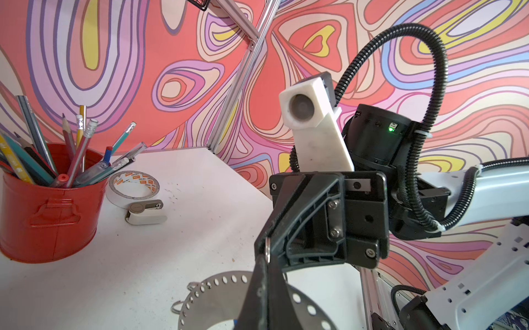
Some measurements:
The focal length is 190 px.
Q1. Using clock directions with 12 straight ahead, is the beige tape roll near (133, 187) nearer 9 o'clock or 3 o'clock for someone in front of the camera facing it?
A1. 3 o'clock

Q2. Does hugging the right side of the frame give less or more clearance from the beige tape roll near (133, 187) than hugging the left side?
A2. more

